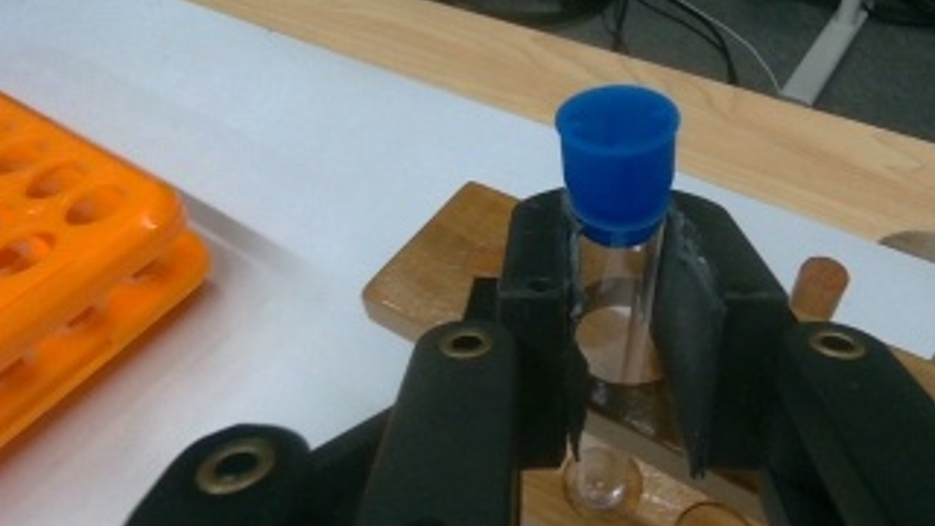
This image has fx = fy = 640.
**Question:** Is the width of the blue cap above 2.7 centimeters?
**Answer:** no

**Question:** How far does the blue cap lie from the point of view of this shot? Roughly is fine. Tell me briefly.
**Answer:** Close to 7 centimeters.

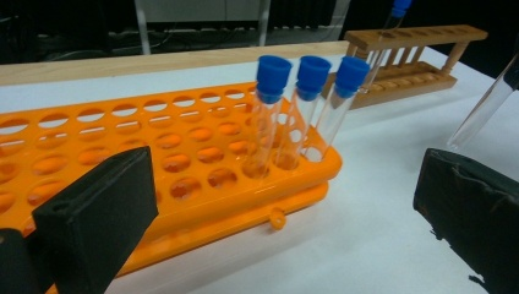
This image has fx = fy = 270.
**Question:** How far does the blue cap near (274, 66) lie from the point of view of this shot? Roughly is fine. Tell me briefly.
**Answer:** Close to 12 centimeters.

